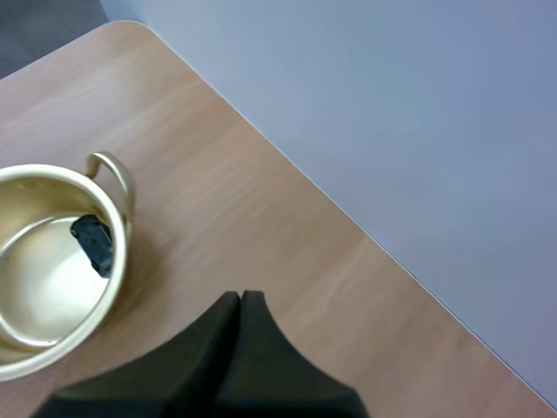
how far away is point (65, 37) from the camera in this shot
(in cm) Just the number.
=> 136.6
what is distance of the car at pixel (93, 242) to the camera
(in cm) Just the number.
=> 29.0
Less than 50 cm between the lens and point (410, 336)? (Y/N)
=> Y
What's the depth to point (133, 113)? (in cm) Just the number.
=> 38.7
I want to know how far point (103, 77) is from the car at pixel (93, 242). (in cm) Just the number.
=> 22.5
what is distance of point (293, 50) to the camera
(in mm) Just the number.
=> 232
